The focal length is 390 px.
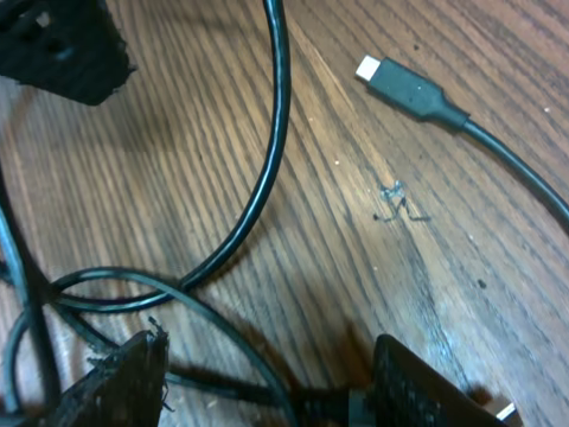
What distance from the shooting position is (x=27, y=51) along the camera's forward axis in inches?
3.39

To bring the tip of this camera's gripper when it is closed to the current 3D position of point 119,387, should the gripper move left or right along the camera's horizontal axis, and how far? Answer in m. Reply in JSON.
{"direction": "left", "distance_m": 0.025}

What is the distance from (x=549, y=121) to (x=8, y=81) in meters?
0.21

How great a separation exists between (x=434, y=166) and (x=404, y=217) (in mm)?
20

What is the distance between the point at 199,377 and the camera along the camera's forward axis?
0.394 feet

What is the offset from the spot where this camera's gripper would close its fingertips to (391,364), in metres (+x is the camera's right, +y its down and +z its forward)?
(0.026, -0.003, -0.014)

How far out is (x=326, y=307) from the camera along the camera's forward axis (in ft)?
0.40

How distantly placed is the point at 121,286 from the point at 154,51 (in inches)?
3.72

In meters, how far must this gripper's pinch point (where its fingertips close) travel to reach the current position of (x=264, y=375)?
0.03

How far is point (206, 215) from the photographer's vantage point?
13.4 cm

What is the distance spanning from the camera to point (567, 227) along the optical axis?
0.12 metres

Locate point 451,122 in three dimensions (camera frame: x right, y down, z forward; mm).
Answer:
(55, -30, 128)

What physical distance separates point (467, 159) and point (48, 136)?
158 millimetres

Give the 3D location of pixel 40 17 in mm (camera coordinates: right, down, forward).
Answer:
(-57, -46, 87)

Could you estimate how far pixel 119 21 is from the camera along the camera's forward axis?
162 millimetres

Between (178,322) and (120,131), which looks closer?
(178,322)

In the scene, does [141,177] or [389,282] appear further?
[141,177]

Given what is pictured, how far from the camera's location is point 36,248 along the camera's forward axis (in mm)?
139

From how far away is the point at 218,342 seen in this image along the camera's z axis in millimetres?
122

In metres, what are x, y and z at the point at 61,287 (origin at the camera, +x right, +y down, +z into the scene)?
(-0.079, 0.026, 0.133)

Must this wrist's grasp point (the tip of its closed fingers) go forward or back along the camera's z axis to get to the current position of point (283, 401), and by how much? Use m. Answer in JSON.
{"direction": "forward", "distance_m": 0.018}

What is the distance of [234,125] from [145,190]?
0.04 m

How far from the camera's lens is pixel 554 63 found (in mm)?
131

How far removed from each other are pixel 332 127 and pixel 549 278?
0.267ft

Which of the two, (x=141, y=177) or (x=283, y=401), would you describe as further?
(x=141, y=177)
